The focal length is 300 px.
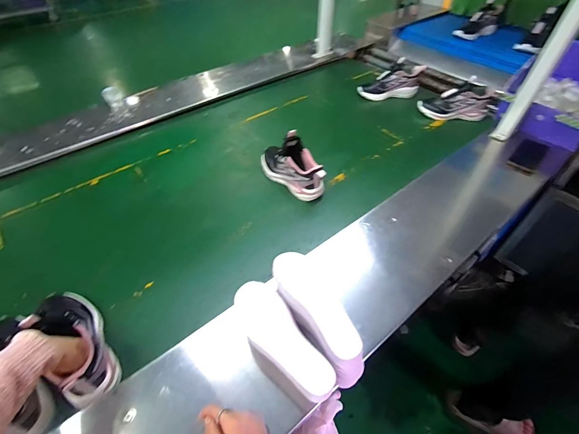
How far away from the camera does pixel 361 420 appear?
103.7cm

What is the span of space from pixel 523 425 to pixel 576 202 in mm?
763

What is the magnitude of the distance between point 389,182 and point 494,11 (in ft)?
3.583

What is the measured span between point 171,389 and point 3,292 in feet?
2.689

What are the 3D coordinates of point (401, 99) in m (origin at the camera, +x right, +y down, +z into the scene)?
(0.447, -0.470, 1.214)

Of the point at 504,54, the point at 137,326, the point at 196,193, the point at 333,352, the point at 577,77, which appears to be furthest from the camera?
the point at 504,54

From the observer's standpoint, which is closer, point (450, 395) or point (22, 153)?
point (22, 153)

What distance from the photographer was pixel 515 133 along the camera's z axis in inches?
39.47

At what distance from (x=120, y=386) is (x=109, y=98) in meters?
1.007

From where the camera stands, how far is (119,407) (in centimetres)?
49.6

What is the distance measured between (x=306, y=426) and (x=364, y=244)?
0.408 meters

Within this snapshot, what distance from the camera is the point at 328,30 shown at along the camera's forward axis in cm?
134.9

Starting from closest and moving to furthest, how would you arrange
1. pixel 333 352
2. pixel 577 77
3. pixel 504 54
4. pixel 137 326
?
pixel 333 352 → pixel 137 326 → pixel 577 77 → pixel 504 54

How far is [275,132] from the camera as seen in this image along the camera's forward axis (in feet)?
3.458

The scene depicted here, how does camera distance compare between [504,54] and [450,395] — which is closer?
[450,395]

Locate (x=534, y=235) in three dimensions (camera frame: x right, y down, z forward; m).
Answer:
(0.967, 0.074, 1.200)

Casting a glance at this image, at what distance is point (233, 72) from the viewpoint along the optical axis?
52.99 inches

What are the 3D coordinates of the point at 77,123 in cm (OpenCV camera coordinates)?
(-74.6, -33.1, 106.7)

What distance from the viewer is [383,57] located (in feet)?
4.969

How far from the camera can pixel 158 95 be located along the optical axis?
1.170 m

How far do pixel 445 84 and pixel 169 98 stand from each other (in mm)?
1123

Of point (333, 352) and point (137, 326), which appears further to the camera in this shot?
point (137, 326)

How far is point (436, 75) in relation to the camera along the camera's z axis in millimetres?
1303
